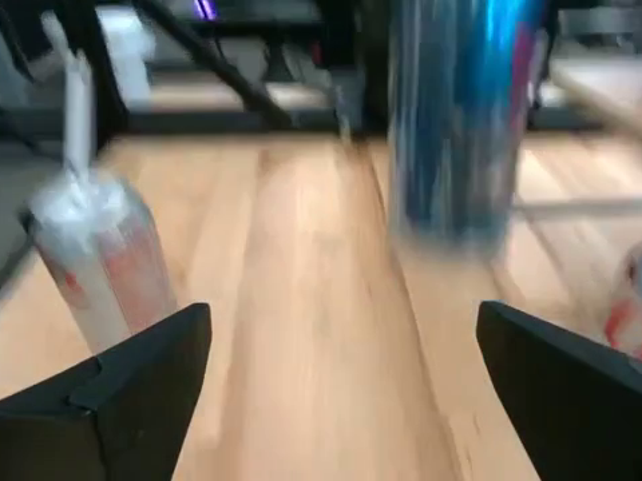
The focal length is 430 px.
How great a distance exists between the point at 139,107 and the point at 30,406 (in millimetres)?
616

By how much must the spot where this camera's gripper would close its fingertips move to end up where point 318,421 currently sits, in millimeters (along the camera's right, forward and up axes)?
(-9, 159, -94)

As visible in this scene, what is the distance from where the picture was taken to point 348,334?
323 millimetres

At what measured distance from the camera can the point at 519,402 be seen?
9.0 cm

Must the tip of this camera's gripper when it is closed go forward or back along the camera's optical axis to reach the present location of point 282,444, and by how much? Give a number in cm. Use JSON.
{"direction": "forward", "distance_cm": 14.8}

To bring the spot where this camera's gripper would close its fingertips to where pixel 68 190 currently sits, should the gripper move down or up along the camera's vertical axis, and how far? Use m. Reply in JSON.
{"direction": "up", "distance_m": 0.048}

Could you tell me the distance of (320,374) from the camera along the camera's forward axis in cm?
29.5

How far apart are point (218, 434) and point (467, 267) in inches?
9.59

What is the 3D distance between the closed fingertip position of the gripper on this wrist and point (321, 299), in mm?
241

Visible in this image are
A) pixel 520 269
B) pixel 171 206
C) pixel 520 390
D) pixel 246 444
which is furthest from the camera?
pixel 171 206

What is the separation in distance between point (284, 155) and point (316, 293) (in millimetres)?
238

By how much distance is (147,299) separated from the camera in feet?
0.87

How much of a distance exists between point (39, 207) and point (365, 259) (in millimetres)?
251

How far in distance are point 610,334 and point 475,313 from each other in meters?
0.11

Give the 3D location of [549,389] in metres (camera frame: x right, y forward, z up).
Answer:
(0.042, 0.081, -0.028)

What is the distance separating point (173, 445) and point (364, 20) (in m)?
0.51

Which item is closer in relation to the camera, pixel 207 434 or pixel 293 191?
pixel 207 434

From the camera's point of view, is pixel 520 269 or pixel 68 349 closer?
pixel 68 349

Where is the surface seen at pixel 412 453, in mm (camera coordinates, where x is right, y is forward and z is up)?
(54, 255, -125)

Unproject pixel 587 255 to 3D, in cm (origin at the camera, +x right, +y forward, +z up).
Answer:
(24.1, 39.7, -1.4)

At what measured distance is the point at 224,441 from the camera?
0.26m

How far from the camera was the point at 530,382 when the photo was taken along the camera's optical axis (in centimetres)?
8.7

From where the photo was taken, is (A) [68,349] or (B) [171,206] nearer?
(A) [68,349]

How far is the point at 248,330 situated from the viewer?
1.063ft

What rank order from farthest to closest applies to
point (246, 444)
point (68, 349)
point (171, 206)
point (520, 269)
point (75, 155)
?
point (75, 155), point (171, 206), point (520, 269), point (68, 349), point (246, 444)

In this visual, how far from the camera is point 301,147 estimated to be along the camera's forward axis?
0.55 meters

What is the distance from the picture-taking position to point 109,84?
0.53m
